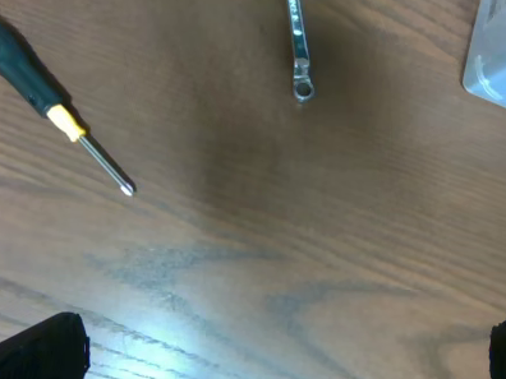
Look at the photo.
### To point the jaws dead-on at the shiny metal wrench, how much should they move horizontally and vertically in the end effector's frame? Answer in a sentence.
For the TCP to aim directly at the shiny metal wrench, the required in-plane correction is 1.0 cm to the right and 1.0 cm up.

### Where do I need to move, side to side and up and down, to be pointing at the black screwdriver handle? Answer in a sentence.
The alignment correction needed for the black screwdriver handle in the gripper's own frame is 17.9 cm to the left and 3.7 cm up.

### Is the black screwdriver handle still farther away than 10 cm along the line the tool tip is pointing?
Yes.

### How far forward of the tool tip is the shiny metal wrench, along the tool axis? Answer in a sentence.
The approach-axis offset between the TCP and the shiny metal wrench is 23.4 cm.

